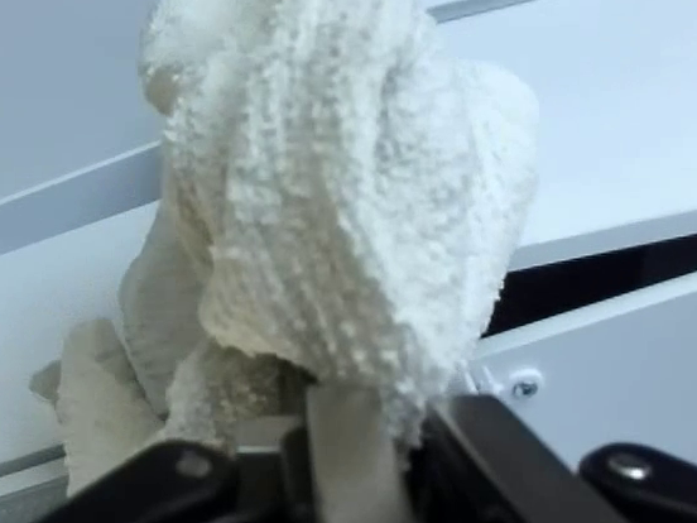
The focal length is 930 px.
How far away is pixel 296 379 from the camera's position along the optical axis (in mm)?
147

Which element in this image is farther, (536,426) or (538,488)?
(536,426)

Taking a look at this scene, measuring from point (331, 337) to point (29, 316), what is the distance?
31.2cm

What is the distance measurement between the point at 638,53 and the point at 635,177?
0.113 m

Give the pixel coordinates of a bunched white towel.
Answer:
(341, 148)

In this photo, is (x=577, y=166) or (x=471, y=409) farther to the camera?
(x=577, y=166)

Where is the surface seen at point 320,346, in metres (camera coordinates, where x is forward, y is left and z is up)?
(0.130, 0.004, -0.012)

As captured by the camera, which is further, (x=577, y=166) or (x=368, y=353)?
(x=577, y=166)

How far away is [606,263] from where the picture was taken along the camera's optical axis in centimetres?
31.7

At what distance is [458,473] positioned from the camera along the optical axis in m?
0.127

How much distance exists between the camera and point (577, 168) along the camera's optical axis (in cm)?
34.0

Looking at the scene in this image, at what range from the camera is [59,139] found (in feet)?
1.959

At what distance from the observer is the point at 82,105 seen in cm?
58.9

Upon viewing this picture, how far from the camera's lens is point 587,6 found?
0.483 m

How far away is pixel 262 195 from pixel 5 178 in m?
0.529

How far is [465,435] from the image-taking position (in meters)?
0.125

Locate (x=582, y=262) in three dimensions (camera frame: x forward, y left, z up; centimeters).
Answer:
(31.6, -7.3, 0.0)

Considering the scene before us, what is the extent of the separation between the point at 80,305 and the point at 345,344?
0.295 m
